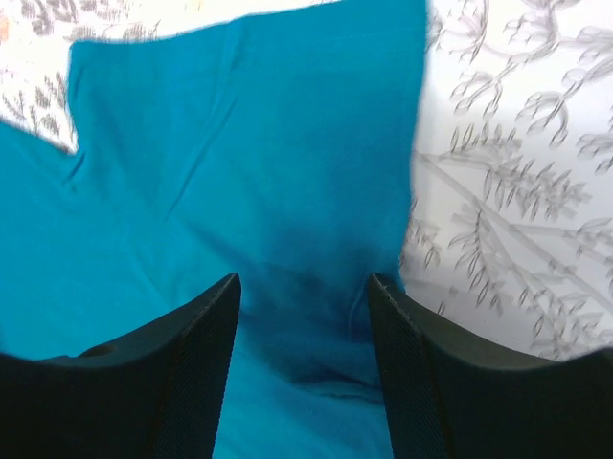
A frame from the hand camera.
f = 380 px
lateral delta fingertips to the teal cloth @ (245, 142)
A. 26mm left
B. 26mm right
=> A
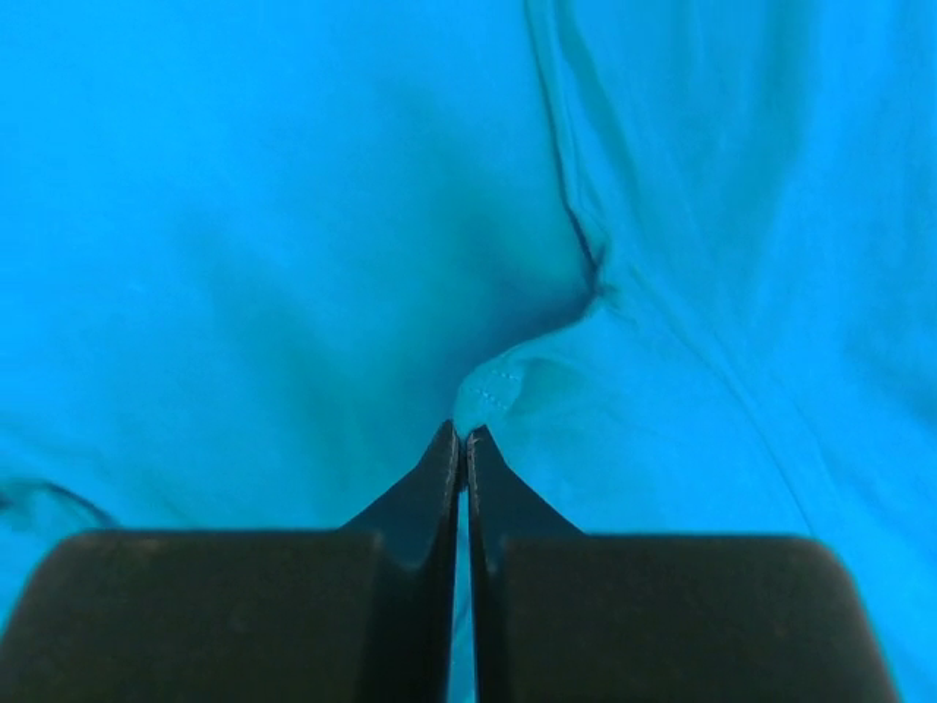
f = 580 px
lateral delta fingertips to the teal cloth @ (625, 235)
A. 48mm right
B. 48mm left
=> A
